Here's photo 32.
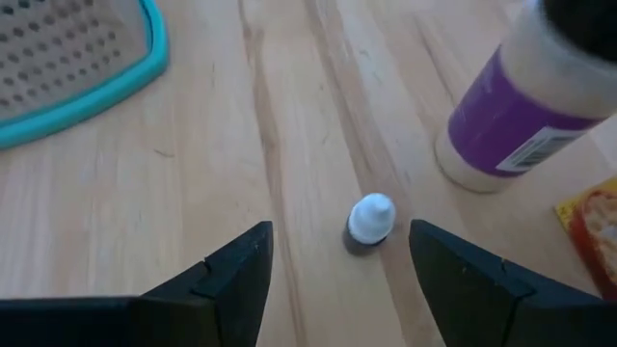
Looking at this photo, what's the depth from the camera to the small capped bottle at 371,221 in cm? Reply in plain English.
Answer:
12 cm from the camera.
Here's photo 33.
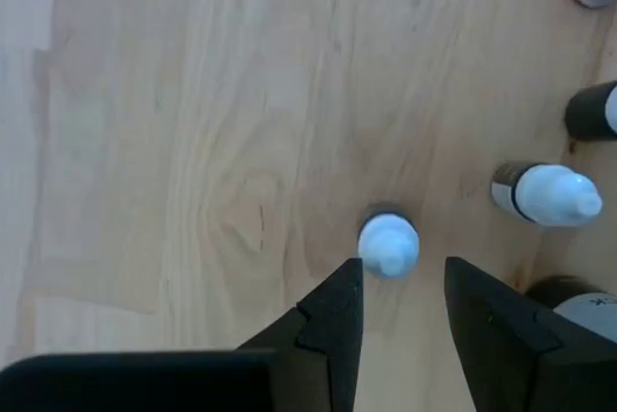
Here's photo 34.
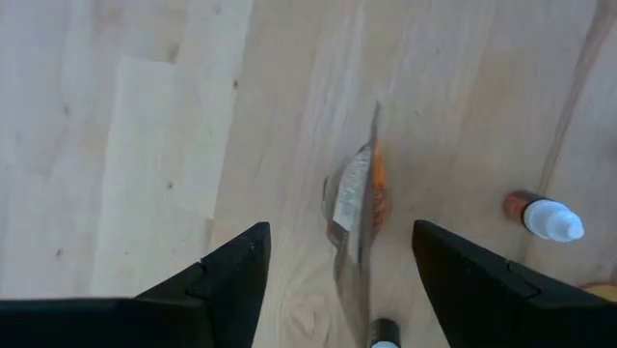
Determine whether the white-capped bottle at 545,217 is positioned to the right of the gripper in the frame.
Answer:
Yes.
